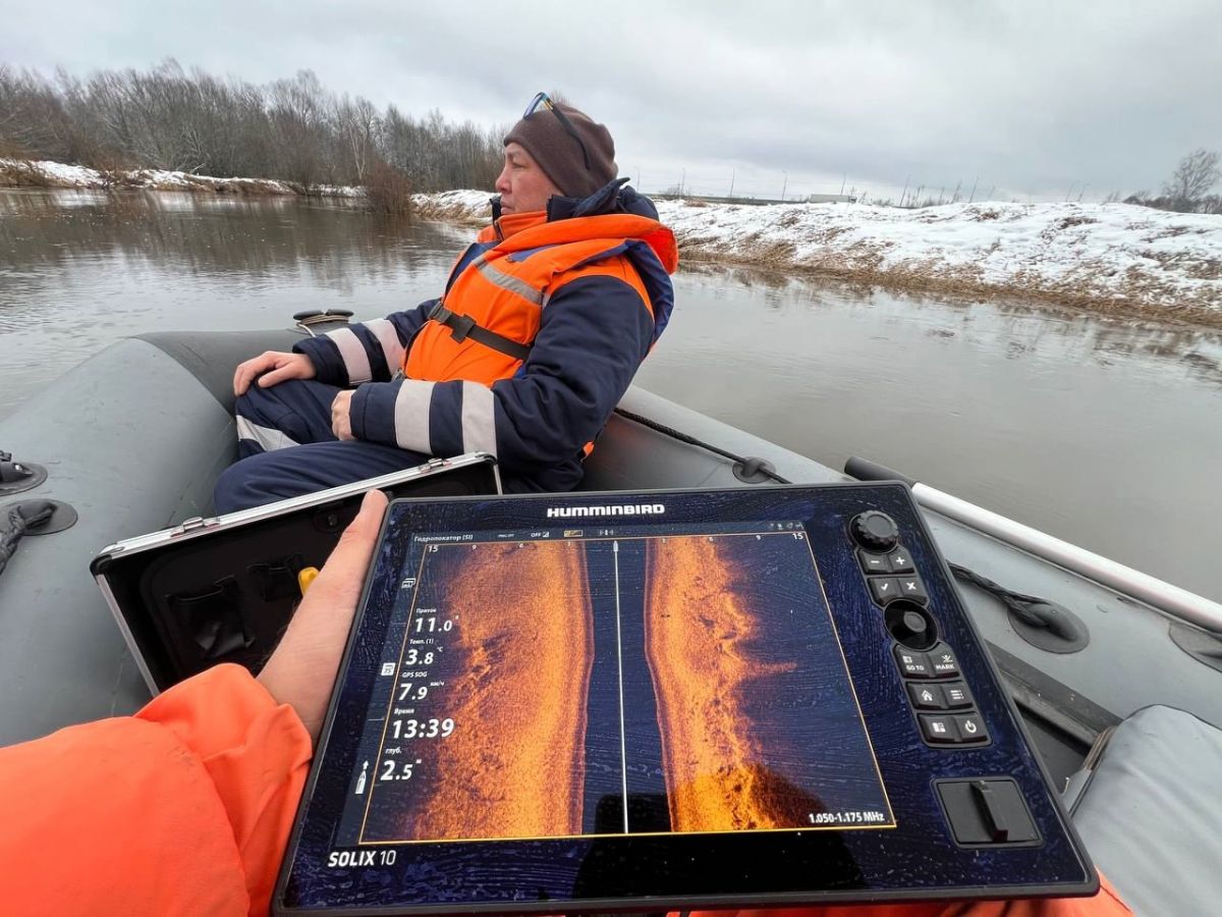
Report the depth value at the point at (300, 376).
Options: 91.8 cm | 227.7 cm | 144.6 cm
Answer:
144.6 cm
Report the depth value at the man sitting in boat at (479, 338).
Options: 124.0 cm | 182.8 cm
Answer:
124.0 cm
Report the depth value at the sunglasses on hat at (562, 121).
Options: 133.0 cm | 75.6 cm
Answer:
133.0 cm
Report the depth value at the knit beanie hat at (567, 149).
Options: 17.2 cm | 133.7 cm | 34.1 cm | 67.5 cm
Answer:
133.7 cm
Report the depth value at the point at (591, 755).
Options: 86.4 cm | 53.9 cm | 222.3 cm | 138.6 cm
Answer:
53.9 cm
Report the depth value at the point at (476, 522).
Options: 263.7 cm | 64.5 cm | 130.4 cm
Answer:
64.5 cm
